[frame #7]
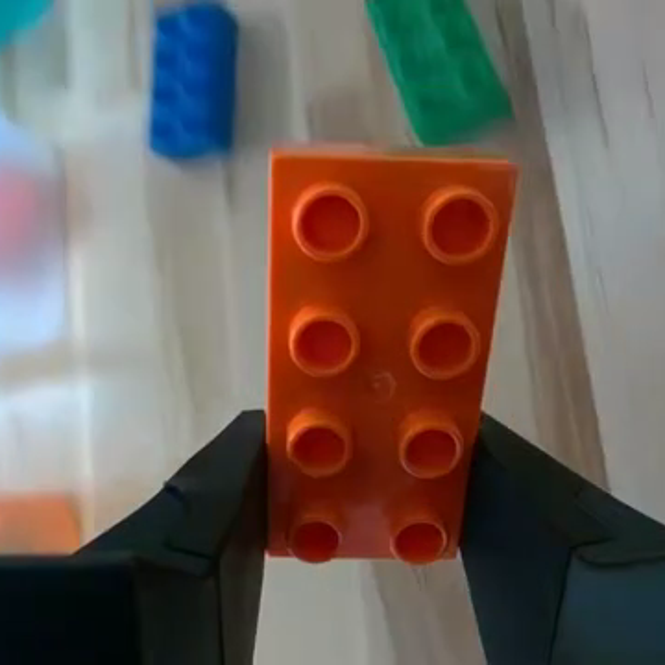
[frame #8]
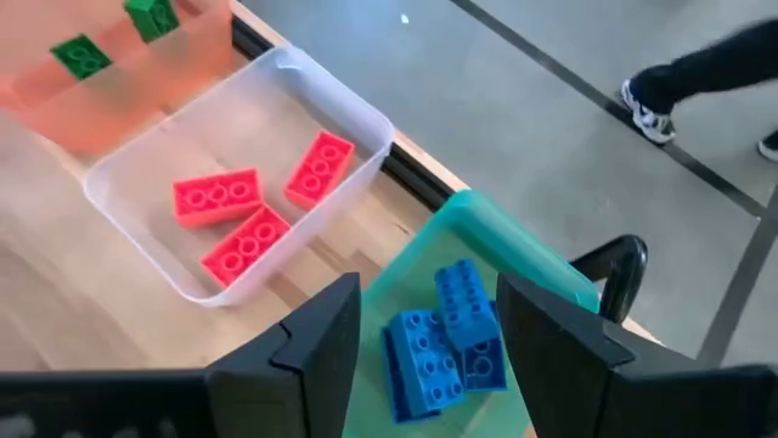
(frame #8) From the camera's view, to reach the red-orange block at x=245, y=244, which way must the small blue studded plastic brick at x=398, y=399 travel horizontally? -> Left
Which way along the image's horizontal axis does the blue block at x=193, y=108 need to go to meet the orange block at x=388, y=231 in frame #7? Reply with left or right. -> Right
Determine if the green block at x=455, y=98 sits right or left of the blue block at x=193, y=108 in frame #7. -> Right
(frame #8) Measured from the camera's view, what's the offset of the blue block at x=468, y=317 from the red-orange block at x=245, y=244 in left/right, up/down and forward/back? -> Right by 6.4 inches / down by 1.8 inches / back by 1.3 inches
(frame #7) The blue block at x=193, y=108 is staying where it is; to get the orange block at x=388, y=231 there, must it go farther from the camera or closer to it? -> Farther
